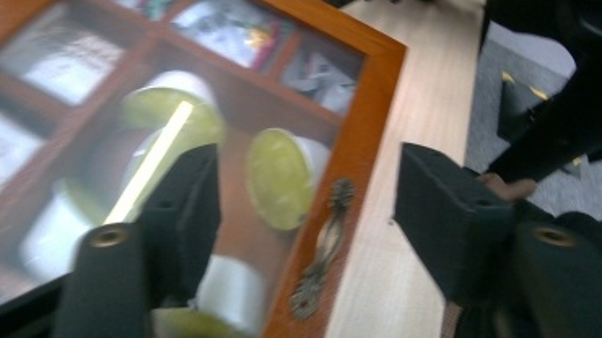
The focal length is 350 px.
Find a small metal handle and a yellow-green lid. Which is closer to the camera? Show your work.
Small metal handle: at (322, 249), depth ≈ 14.5 cm
Yellow-green lid: at (280, 177), depth ≈ 17.0 cm
Depths: 14.5 < 17.0
Answer: small metal handle
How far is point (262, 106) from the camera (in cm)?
18.5
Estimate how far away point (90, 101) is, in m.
0.168
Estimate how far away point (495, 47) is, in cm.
151.9
